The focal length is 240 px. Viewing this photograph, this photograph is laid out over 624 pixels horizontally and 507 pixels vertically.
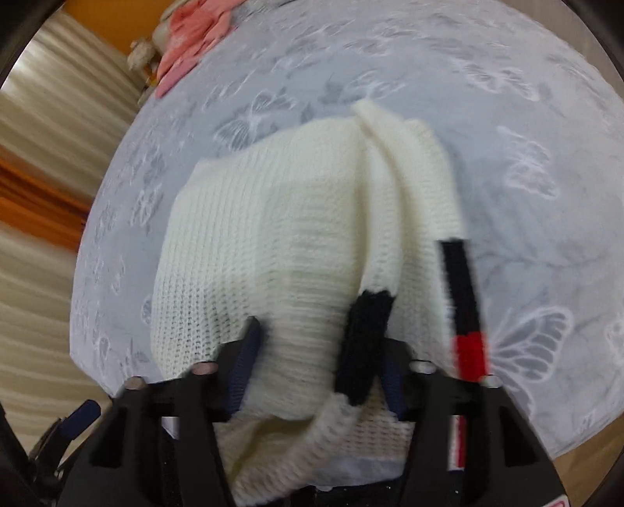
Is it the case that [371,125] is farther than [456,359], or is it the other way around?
[371,125]

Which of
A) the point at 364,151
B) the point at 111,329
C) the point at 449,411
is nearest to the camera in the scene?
the point at 449,411

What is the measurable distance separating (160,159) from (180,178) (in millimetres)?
161

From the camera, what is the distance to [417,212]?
12.7 centimetres

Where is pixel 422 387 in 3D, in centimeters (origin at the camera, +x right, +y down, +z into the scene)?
(3.8, 4.3, 7.0)

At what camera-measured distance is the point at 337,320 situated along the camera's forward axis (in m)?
0.119

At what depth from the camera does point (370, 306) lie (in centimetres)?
10.9

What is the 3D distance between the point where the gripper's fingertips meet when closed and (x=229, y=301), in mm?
54

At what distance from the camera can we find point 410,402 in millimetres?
66

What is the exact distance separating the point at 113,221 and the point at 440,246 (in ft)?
2.165

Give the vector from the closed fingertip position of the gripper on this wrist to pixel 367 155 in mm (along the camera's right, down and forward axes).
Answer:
(35, -109, 20)

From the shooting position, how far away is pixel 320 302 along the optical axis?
0.120m

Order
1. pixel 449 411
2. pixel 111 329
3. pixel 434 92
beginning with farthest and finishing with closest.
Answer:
pixel 111 329 → pixel 434 92 → pixel 449 411

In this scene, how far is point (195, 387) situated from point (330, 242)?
0.309 ft

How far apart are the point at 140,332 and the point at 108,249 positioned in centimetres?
30.3

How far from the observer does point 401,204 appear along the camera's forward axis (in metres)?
0.131

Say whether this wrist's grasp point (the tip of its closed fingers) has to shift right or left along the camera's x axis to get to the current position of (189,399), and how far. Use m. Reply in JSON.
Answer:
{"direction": "left", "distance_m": 0.040}

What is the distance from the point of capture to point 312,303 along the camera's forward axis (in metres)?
0.121

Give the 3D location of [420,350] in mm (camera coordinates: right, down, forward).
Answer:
(55, 45, 111)

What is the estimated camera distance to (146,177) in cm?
41.4

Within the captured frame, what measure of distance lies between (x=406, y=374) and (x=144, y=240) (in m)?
0.408

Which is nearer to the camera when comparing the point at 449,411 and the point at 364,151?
the point at 449,411

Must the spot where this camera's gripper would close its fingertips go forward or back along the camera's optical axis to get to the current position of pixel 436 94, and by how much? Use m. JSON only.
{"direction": "forward", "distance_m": 0.060}

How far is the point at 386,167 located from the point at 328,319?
0.100 meters

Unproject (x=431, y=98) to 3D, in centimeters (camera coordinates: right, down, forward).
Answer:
(12.5, -17.5, 19.1)

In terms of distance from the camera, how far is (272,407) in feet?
0.373
